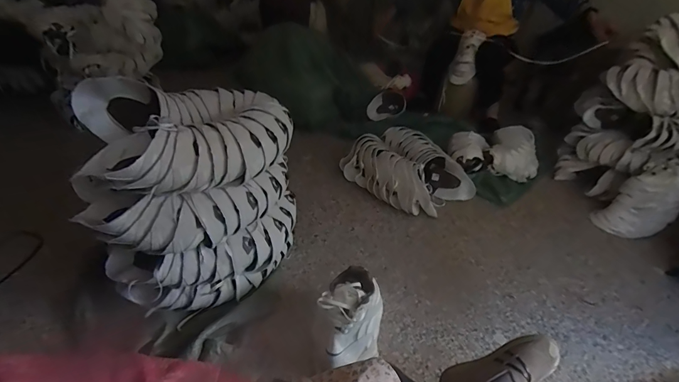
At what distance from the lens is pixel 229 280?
35.19 inches

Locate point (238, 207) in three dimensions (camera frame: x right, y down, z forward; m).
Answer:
(-0.226, 0.037, 0.795)

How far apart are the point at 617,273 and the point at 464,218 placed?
0.498 m

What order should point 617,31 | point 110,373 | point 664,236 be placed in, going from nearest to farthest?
point 110,373
point 664,236
point 617,31

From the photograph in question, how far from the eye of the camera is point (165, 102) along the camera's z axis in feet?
2.583

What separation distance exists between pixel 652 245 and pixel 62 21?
8.304 ft

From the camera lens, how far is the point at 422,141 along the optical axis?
1.461 metres

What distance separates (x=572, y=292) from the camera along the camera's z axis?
3.522ft

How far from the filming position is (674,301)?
3.543ft

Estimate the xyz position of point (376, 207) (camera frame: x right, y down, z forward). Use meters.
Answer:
(0.139, 0.060, 1.323)

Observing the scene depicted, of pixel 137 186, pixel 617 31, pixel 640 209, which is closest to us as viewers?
pixel 137 186

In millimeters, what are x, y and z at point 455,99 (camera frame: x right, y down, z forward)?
(596, -468, 1815)

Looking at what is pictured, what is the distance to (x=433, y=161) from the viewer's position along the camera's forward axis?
4.591 feet

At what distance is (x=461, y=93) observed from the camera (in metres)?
1.805

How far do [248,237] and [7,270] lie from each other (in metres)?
0.823

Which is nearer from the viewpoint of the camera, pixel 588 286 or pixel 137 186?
pixel 137 186

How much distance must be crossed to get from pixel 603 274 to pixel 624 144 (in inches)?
24.26

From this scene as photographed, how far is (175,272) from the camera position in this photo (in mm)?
826

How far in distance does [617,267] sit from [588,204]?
0.354 m

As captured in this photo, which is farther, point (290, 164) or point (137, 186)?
point (290, 164)

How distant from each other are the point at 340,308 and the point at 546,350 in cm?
42.0

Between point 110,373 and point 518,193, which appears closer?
point 110,373

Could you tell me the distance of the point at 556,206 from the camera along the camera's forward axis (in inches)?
56.40
